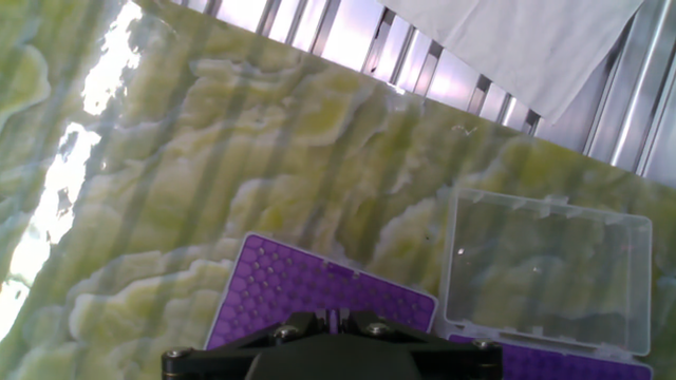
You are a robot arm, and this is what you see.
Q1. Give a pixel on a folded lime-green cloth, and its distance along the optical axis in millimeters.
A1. I can't tell, because I don't see any folded lime-green cloth.

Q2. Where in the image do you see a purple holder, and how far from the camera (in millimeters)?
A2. (x=306, y=287), 286mm

